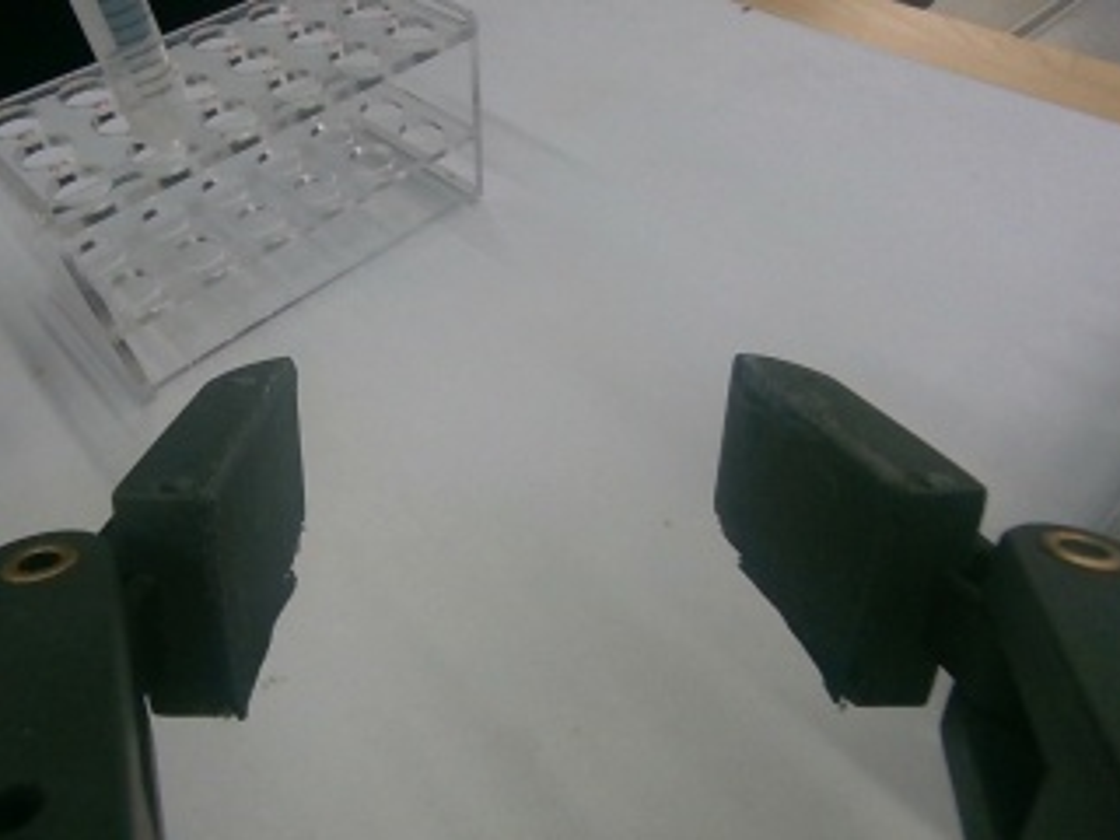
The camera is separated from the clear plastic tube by 7.9 inches.
